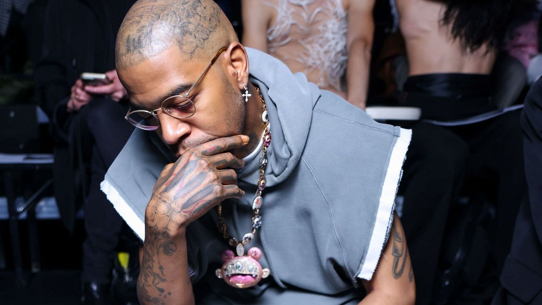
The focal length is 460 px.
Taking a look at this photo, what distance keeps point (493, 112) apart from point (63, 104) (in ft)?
6.32

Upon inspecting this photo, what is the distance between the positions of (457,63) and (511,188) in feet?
2.28

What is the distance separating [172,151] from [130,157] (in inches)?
8.7

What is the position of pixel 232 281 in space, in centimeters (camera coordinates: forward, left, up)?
(119, 10, -33)

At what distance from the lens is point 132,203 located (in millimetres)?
1200

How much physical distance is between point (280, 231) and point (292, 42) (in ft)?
4.23

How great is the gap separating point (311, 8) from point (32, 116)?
153 centimetres

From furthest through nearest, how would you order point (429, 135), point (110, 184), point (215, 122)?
point (429, 135) > point (110, 184) > point (215, 122)

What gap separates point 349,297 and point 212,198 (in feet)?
1.61

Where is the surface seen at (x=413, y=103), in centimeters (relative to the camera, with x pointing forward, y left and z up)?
(223, -69, 24)

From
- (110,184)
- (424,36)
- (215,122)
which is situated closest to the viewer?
(215,122)

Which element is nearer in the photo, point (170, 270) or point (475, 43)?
point (170, 270)

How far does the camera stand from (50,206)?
2.49 meters

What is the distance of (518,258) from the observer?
1.27m

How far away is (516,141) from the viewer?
6.24 feet

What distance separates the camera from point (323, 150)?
112 cm

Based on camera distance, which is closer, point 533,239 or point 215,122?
point 215,122

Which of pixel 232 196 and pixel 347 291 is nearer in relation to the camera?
pixel 232 196

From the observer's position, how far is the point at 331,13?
226 centimetres

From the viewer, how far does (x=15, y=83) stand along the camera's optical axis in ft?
9.67

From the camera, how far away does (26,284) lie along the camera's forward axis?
229cm

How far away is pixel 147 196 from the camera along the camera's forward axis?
1.21 meters

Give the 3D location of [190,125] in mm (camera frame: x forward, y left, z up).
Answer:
(1021, 179, 60)
